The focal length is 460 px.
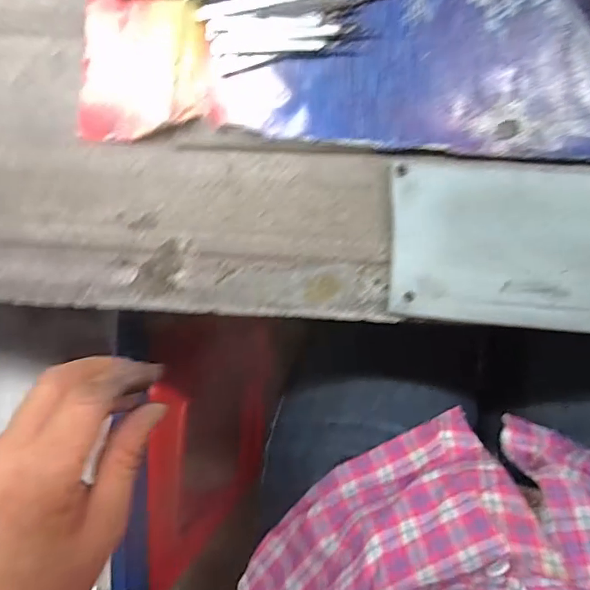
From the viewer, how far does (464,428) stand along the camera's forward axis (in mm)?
398

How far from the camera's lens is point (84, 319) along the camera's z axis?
503 millimetres

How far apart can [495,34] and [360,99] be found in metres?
0.095

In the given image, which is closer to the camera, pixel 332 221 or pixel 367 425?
pixel 332 221

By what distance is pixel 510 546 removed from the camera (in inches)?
12.44

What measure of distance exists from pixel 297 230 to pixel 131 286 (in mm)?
112

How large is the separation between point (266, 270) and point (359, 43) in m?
0.158

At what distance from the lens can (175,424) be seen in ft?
1.784

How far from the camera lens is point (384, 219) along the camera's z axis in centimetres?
28.1

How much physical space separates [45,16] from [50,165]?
9.9 cm

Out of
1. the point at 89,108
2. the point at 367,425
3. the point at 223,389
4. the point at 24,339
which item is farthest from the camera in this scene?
the point at 223,389

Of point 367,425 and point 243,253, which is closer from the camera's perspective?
point 243,253

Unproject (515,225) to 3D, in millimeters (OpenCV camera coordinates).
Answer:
(134, -43, 265)

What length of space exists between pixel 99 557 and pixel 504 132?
12.18 inches

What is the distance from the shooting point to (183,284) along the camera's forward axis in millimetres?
305

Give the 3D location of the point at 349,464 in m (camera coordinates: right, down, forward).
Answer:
(0.046, 0.133, 0.388)

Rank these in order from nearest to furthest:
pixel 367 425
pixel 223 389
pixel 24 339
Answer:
pixel 367 425 < pixel 24 339 < pixel 223 389

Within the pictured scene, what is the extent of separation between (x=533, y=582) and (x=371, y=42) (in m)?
0.333

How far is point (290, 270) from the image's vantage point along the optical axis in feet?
0.973

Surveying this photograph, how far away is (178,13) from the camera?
289mm

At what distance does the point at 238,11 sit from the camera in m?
0.279

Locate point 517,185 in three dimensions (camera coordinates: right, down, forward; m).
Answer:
(0.136, -0.067, 0.265)

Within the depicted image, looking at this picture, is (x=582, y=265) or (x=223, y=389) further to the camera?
(x=223, y=389)
